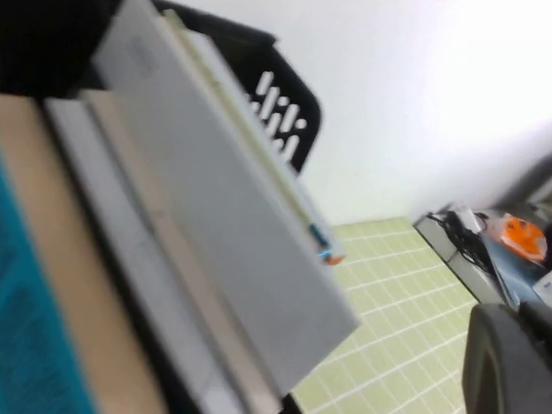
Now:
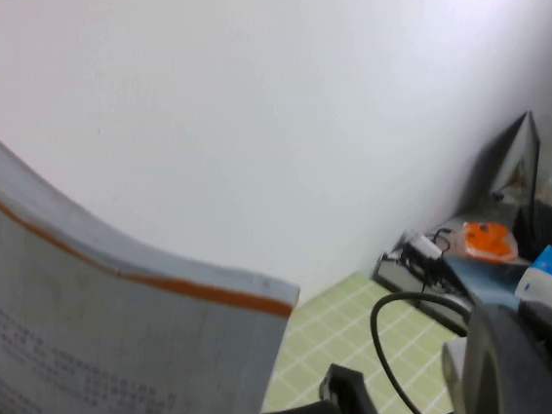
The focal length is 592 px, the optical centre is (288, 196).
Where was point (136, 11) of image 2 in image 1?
out of view
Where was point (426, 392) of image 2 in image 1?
[444, 333]
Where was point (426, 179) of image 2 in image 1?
[503, 153]
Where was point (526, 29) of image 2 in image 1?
out of view
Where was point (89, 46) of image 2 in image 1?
out of view
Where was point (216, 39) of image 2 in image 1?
out of view
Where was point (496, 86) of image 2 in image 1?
out of view
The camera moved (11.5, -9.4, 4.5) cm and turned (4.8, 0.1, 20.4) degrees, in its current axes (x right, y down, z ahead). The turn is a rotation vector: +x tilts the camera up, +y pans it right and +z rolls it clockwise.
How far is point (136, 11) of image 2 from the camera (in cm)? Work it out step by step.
Match in image 1: out of view, so can't triangulate
Depth ≈ 41.8 cm
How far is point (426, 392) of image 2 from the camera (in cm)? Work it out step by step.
Match in image 1: (444, 333)
Lens distortion: small
Corrected for the turn = (444, 333) rotated by (-4.8, -0.1, -20.4) degrees = (493, 321)
Parallax in y = 321 - 392 = -71 px
Pixels from centre = 321 - 196 = 125 px
Depth = (focal length × move down - pixels from centre × move ahead) / parallax = (592 × (-9.4) - 125 × 4.5) / (-71) = (-5564.8 - 562.5) / (-71) = -6127.3 / (-71) = 86.3 cm
